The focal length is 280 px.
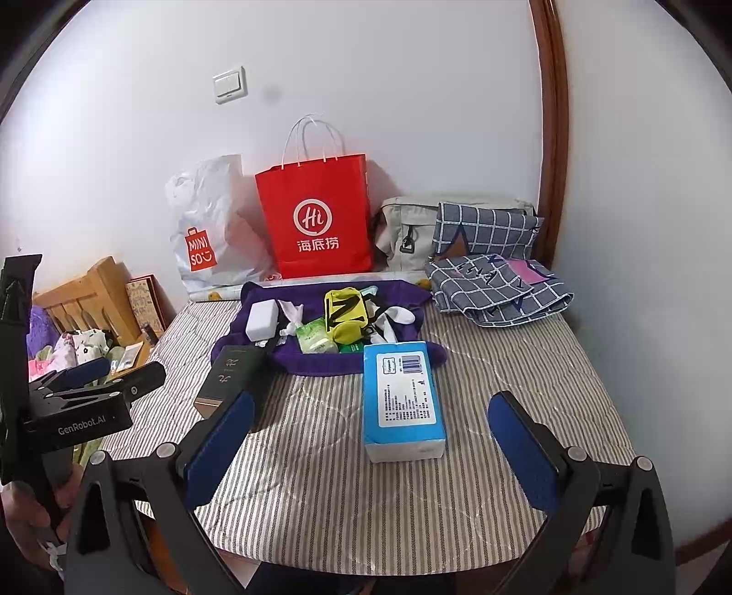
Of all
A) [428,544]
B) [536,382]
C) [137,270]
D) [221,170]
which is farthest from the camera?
[137,270]

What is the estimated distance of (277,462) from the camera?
31.4 centimetres

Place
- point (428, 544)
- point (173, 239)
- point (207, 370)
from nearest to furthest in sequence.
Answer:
point (428, 544) < point (207, 370) < point (173, 239)

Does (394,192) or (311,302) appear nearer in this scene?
(311,302)

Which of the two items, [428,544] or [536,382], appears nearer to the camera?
[428,544]

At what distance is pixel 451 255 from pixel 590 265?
35.1 centimetres

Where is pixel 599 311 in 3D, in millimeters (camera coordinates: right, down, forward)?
(518, -1, 486)

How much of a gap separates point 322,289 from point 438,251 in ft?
0.836

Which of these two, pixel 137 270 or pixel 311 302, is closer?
pixel 311 302

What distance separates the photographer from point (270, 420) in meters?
0.365

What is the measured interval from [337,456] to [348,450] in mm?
16

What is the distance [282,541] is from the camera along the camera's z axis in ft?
0.743

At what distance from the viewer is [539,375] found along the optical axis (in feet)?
1.262

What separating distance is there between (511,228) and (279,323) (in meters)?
0.523

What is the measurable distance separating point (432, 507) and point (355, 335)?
0.281 m

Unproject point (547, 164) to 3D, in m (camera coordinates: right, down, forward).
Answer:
(0.459, -0.382, 0.555)

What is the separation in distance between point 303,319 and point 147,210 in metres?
0.675

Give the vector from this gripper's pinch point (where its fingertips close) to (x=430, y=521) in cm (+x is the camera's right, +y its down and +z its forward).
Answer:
(6.4, 19.7, 11.4)

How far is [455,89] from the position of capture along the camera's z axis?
1.593 ft

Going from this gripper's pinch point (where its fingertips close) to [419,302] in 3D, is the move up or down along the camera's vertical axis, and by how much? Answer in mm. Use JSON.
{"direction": "up", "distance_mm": 54}

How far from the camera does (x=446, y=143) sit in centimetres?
57.4

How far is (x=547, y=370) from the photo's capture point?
1.283 feet

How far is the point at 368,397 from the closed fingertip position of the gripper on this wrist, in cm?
20.5

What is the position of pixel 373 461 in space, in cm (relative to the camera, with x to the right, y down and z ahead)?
(0.2, 17.7, 30.0)

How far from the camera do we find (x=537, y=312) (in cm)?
45.6

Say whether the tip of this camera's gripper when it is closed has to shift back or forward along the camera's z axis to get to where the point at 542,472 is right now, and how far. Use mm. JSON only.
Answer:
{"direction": "back", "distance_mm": 65}

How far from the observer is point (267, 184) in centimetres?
52.9
